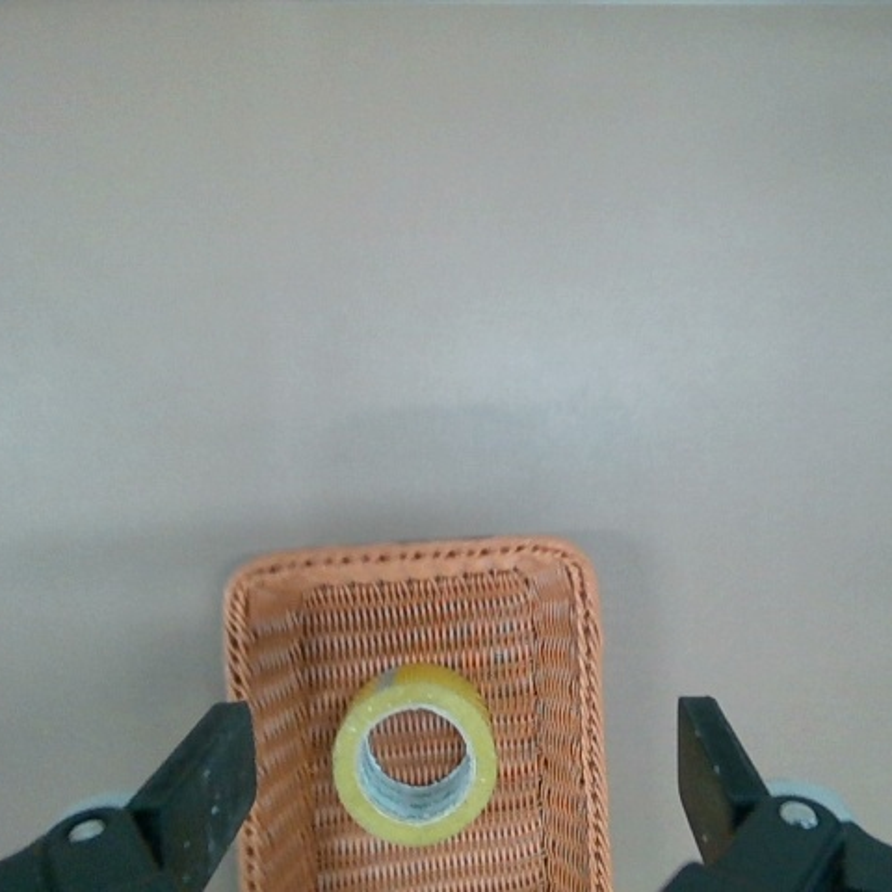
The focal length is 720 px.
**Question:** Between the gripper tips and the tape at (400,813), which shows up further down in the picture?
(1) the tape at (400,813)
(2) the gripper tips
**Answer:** 1

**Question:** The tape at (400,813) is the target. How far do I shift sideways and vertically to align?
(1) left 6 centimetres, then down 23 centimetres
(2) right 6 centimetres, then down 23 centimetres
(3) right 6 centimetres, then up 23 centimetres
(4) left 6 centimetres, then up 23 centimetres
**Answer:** 1

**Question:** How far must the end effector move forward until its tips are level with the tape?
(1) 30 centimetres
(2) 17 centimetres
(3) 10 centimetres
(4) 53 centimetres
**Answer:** 1

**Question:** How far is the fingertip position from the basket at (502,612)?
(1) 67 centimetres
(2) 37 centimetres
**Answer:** 2

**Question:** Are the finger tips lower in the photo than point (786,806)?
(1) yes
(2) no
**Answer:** 2

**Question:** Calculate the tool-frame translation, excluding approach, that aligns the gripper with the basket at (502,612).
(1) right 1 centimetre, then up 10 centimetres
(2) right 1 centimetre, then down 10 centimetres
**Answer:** 2

